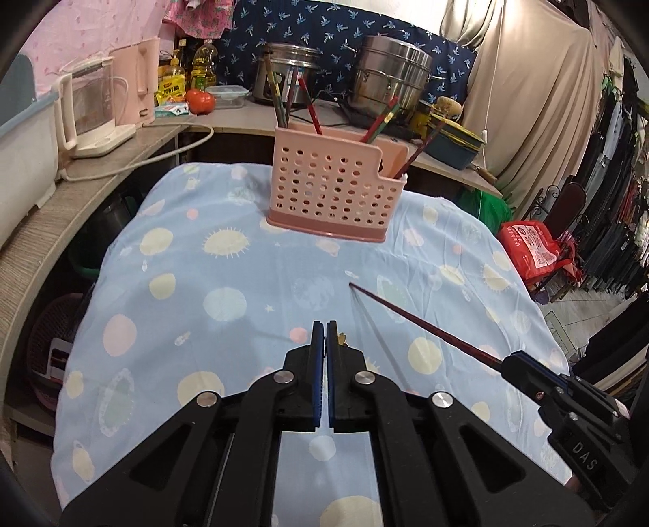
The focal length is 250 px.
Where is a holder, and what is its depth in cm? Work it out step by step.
Position in the image: (333, 191)
Endpoints: (271, 175), (400, 196)
Apparent span = sqrt((400 - 271)**2 + (196 - 175)**2) = 131 px
Real span ~ 18.2 cm
Depth = focal length * real span / apparent span = 250 * 18.2 / 131 = 34.7 cm
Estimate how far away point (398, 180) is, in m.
0.32
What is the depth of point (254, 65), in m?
0.88
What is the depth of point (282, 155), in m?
0.30
